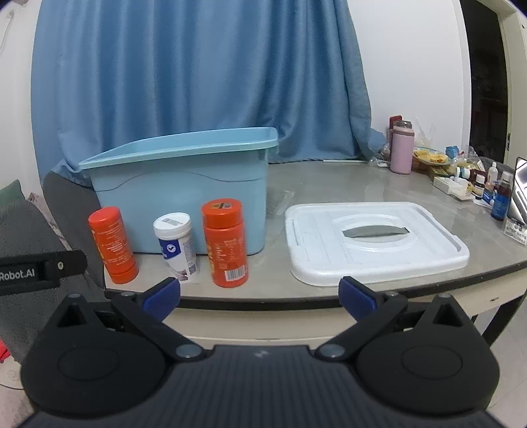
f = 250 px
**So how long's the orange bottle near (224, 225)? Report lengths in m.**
0.113 m

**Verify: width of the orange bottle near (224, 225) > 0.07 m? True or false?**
False

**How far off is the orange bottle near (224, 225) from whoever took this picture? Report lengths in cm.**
27.2 cm

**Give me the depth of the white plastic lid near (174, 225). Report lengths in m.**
0.291 m

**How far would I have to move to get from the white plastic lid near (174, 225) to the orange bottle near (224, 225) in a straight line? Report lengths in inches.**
2.7 in

